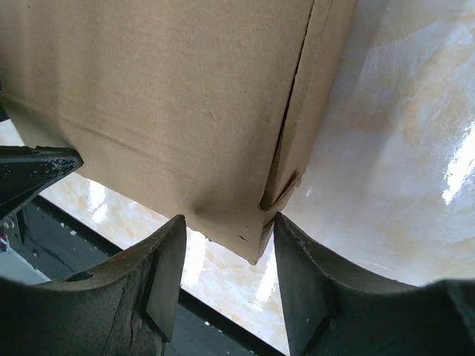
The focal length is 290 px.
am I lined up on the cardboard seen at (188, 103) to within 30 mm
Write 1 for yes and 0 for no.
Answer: 0
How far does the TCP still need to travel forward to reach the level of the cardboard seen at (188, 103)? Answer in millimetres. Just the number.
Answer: 20
